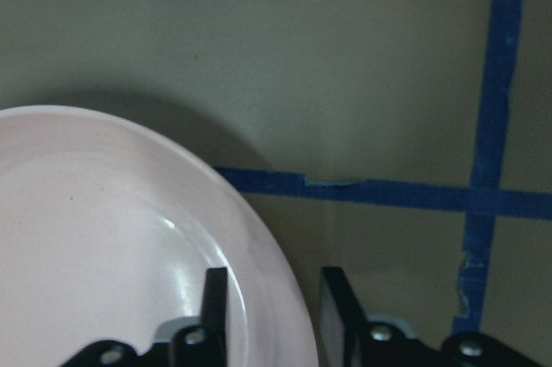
1. whats the distance to the cream plate at pixel (72,229) from the gripper fingers
[m] Digits only.
0.098
